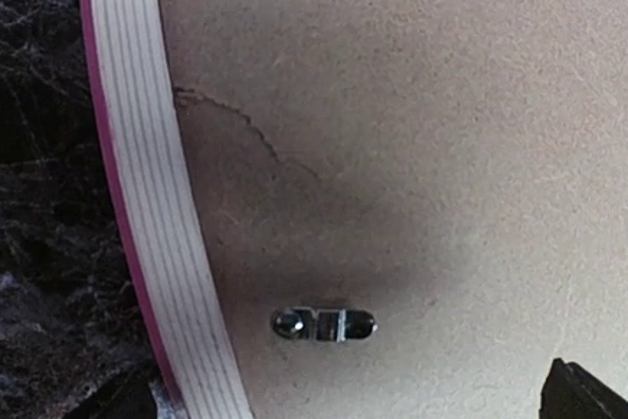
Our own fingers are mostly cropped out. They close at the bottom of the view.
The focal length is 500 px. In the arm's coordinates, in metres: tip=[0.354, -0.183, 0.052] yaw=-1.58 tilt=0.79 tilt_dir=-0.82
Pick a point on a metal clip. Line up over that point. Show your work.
Metal clip: at (297, 321)
Where the gripper would land: (291, 370)
Offset right in the image ≈ 0.002 m
Offset up in the image ≈ 0.012 m
Image right, in the arm's axes = (cos(yaw), sin(yaw)) = (cos(-1.58), sin(-1.58)) = (-0.009, -1.000)
Image up, in the arm's axes = (-sin(yaw), cos(yaw)) = (1.000, -0.009)
Move = offset right · image right + offset up · image up = 0.002 · (-0.009, -1.000) + 0.012 · (1.000, -0.009) = (0.012, -0.002) m
Target = tip + move = (0.354, -0.183) + (0.012, -0.002) = (0.366, -0.185) m
Distance to move = √(0.012² + (-0.002)²) = 0.012 m
Already lined up (within 0.02 m)? 0.012 < 0.02, so yes
